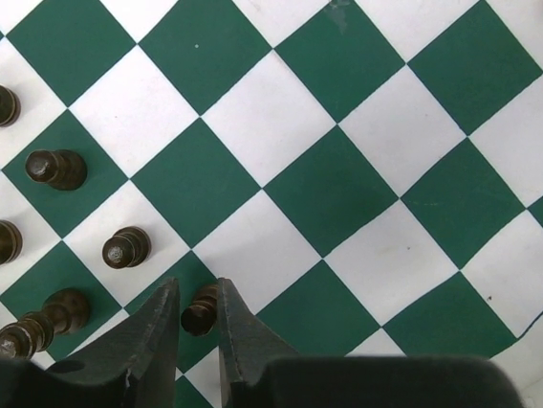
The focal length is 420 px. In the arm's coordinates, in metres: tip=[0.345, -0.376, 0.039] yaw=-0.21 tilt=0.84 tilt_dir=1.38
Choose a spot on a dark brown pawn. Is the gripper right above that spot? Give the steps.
Dark brown pawn: at (125, 251)
Spot straight below the gripper: (200, 279)
Error right in the picture ≈ -0.024 m
Error up in the picture ≈ 0.013 m
Picture right, in the arm's axes = (cos(yaw), sin(yaw)) = (cos(-0.21), sin(-0.21)) = (0.978, -0.208)
Picture up, in the arm's axes = (-sin(yaw), cos(yaw)) = (0.208, 0.978)
Move = error right × picture right + error up × picture up = -0.024 × (0.978, -0.208) + 0.013 × (0.208, 0.978) = (-0.021, 0.018) m
New position = tip + move = (0.345, -0.376) + (-0.021, 0.018) = (0.324, -0.358) m
Distance to move = √((-0.021)² + 0.018²) = 0.028 m
Lined up (within 0.02 m)? 0.028 ≥ 0.02, so no
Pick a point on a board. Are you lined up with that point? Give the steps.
Board: at (353, 152)
Spot straight below the gripper: (200, 279)
Error right in the picture ≈ 0.060 m
Error up in the picture ≈ 0.051 m
Picture right, in the arm's axes = (cos(yaw), sin(yaw)) = (cos(-0.21), sin(-0.21)) = (0.978, -0.208)
Picture up, in the arm's axes = (-sin(yaw), cos(yaw)) = (0.208, 0.978)
Move = error right × picture right + error up × picture up = 0.060 × (0.978, -0.208) + 0.051 × (0.208, 0.978) = (0.069, 0.037) m
New position = tip + move = (0.345, -0.376) + (0.069, 0.037) = (0.414, -0.339) m
Distance to move = √(0.069² + 0.037²) = 0.078 m
Lined up (within 0.02 m)? 0.078 ≥ 0.02, so no
